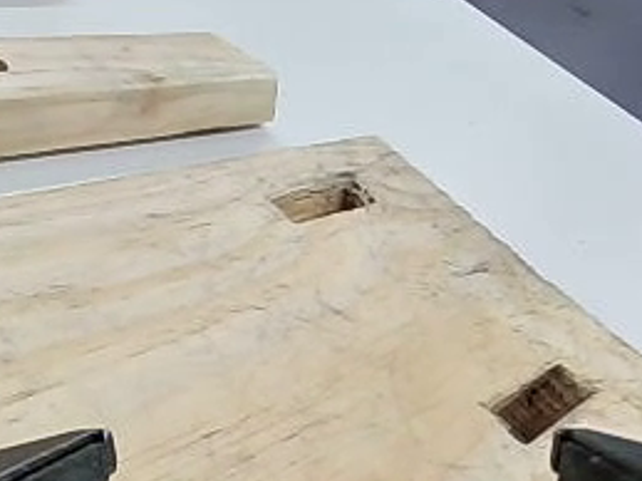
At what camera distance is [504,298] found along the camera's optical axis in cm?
21.7

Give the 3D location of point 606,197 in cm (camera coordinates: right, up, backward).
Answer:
(13.2, 1.9, -35.7)

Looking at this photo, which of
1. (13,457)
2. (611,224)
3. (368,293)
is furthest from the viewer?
(611,224)

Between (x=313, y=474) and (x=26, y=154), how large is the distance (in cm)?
15.0

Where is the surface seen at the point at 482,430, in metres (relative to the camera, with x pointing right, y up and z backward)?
(0.038, -0.044, -0.170)

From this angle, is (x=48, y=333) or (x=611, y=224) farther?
(x=611, y=224)

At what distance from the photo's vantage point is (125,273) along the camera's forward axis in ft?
0.580

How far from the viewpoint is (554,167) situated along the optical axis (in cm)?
36.6

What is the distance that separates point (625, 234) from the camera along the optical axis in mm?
335

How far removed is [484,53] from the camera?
1.477ft

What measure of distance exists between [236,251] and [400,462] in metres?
0.072

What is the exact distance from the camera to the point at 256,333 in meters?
0.173

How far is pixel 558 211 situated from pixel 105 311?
8.85 inches

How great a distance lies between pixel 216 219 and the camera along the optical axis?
0.204 m

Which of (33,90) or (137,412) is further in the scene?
(33,90)

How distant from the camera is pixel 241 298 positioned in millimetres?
182

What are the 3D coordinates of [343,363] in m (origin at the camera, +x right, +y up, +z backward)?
(0.005, -0.028, -0.174)

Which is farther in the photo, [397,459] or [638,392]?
[638,392]

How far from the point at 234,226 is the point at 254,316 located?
0.034 m

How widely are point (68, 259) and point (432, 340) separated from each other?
0.294 ft

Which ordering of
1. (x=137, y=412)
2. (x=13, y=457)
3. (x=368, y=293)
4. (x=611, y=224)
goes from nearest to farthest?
(x=13, y=457), (x=137, y=412), (x=368, y=293), (x=611, y=224)

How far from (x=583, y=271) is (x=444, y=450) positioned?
0.162 metres

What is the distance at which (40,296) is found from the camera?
0.163 metres
